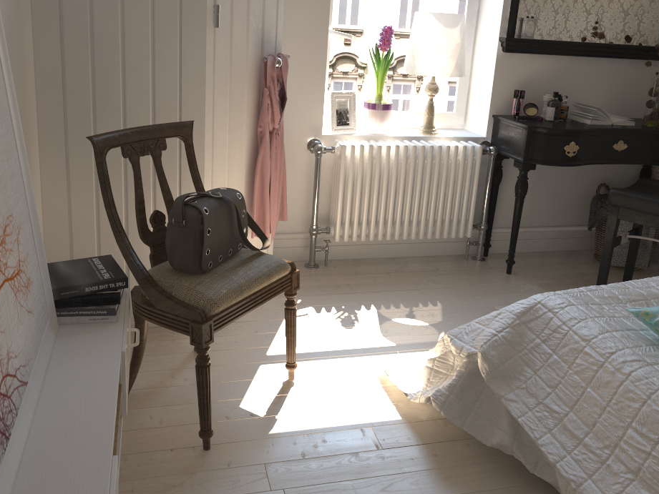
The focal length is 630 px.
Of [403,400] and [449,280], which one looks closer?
[403,400]

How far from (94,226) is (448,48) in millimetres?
1947

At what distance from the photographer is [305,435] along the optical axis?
6.78ft

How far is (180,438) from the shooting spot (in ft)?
6.60

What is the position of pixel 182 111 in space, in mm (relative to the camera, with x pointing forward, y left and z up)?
(2393, 570, 521)

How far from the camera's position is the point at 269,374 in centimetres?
238

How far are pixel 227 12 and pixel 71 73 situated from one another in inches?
24.6

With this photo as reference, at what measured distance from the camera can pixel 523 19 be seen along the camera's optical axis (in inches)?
129

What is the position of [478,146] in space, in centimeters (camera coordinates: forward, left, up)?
(334, -79, 54)

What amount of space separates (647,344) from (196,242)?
4.24 ft

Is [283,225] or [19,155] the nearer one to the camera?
[19,155]

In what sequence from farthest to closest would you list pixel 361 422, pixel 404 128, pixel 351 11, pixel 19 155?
1. pixel 404 128
2. pixel 351 11
3. pixel 361 422
4. pixel 19 155

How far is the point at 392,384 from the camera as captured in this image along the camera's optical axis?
7.81ft

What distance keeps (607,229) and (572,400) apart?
1.57 meters

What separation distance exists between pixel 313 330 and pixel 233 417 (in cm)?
68

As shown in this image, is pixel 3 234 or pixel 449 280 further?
pixel 449 280

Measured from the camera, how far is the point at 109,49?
2243mm

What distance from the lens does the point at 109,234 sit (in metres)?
2.49

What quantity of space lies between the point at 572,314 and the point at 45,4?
2.02 m

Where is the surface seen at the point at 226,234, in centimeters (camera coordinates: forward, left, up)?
(205, 33, 4)

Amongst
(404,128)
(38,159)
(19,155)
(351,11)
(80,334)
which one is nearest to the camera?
(19,155)

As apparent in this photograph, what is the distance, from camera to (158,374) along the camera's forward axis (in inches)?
91.9

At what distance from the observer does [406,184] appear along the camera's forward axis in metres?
3.34
